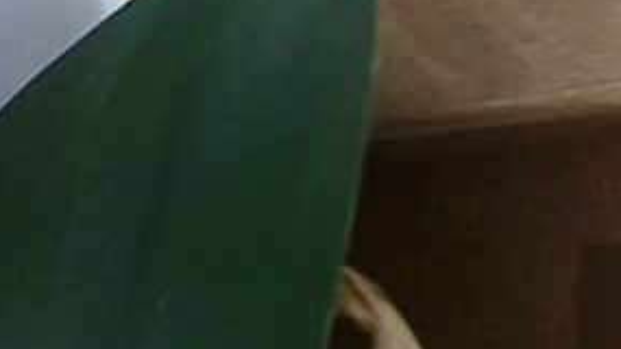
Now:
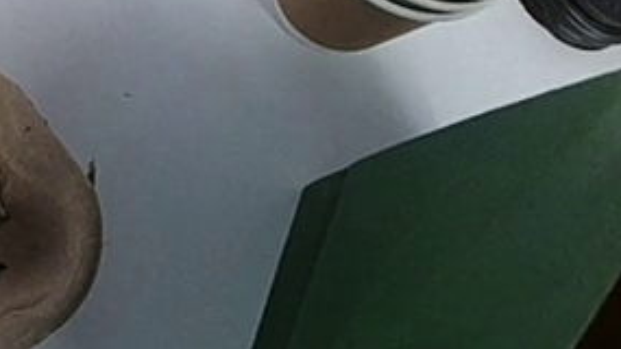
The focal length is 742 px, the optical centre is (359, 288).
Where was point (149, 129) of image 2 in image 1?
out of view
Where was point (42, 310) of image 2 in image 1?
out of view
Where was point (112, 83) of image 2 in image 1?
out of view
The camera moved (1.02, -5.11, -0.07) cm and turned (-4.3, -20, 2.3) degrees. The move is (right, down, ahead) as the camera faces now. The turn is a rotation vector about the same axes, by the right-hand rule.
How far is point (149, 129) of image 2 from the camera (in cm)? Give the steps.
In image 1: out of view, so can't triangulate
Estimated depth ≈ 30.5 cm
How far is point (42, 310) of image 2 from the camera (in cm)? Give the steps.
In image 1: out of view, so can't triangulate
Estimated depth ≈ 22.7 cm
